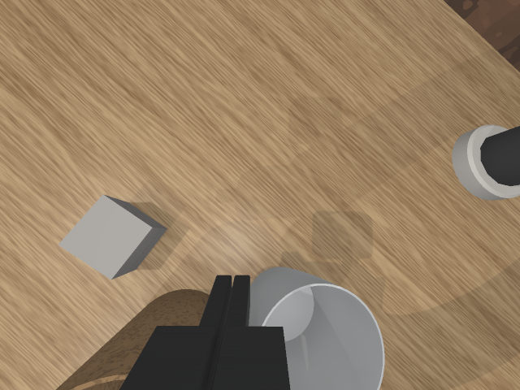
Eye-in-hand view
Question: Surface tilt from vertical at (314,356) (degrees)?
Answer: 3

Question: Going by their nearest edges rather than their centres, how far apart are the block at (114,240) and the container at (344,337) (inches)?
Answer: 3.5

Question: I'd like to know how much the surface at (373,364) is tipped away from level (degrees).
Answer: 90

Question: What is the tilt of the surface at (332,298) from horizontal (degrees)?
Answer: 87

